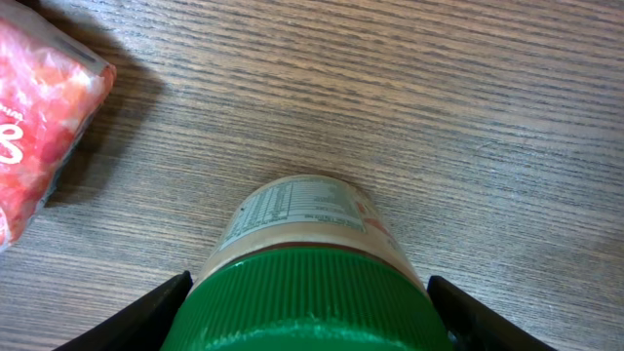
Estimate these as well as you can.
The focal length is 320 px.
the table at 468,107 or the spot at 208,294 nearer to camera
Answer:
The spot at 208,294
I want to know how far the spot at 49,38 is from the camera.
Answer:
3.7 inches
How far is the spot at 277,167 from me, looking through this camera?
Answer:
5.0 inches
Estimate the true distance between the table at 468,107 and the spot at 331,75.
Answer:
2.1 inches
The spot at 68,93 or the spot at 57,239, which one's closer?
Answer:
The spot at 68,93
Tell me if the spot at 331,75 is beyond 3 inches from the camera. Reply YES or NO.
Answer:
YES
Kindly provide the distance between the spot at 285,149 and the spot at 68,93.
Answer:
2.8 inches
